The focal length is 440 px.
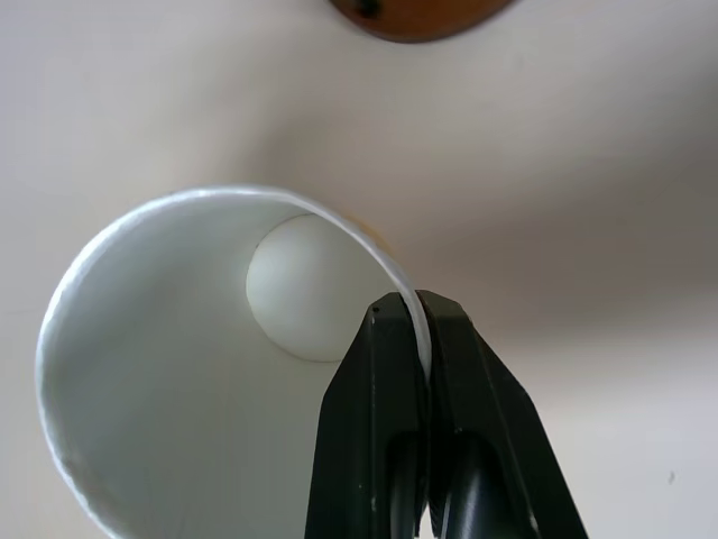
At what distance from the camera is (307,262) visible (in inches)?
5.91

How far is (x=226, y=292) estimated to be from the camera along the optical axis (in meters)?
0.143

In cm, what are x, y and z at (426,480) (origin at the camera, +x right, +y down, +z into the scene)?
(1.0, 3.2, 6.6)

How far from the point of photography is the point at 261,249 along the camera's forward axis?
0.495 ft

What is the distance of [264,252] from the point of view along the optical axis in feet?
0.495

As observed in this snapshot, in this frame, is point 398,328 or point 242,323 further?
point 242,323

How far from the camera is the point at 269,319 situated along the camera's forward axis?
0.154 m

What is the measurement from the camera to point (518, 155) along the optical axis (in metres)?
0.165

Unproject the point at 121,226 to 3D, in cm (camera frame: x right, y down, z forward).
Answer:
(-3.9, -0.7, 7.2)

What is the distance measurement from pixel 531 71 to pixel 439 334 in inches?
5.02

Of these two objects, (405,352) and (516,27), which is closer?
(405,352)

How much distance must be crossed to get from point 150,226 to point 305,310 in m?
0.080

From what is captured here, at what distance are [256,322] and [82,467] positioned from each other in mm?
78

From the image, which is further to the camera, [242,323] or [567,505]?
[242,323]

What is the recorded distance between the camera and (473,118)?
16.6 centimetres

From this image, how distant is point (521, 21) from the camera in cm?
15.3

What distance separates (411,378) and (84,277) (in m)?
0.058

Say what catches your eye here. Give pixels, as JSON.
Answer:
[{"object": "paper cup", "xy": [202, 358]}]
